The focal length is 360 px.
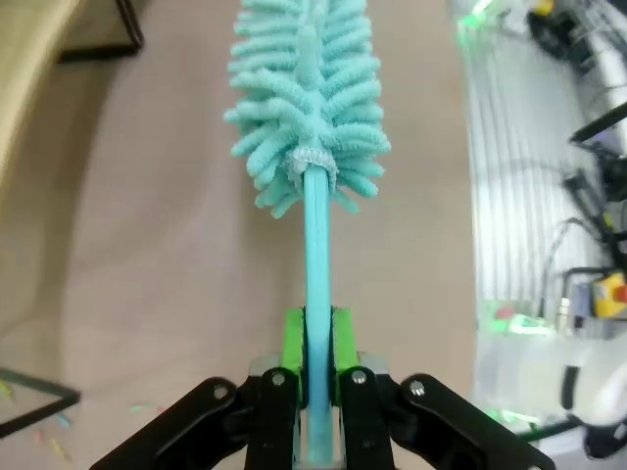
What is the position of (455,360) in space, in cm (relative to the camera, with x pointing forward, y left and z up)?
(35.6, -15.5, -13.2)

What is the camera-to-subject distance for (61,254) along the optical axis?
1.000ft

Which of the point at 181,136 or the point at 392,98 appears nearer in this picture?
the point at 181,136

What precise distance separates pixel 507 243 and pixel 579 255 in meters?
0.21

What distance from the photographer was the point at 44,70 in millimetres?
190

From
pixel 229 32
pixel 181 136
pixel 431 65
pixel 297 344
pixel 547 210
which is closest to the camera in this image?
pixel 297 344

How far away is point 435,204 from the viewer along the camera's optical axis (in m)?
0.39

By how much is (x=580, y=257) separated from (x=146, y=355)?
0.76 meters

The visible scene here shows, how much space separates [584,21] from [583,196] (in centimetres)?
51.6

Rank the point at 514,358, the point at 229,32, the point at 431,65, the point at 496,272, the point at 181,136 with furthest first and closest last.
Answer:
the point at 496,272
the point at 514,358
the point at 431,65
the point at 229,32
the point at 181,136

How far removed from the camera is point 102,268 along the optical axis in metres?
0.31

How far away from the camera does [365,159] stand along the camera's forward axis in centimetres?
14.8

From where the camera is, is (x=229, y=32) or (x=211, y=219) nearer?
(x=211, y=219)

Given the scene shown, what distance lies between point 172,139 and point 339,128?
0.896ft

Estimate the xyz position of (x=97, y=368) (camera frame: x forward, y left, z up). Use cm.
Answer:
(29.2, 21.5, -12.7)

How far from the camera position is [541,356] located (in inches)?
15.93

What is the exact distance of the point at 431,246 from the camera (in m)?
0.38

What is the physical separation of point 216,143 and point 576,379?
0.51m

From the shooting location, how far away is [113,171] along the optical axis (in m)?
0.33

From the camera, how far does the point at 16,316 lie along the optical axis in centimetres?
28.2

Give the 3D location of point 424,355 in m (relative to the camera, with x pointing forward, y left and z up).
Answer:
(0.352, -0.117, -0.122)

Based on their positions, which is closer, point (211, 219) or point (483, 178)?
point (211, 219)

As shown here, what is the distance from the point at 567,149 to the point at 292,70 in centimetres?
76.8
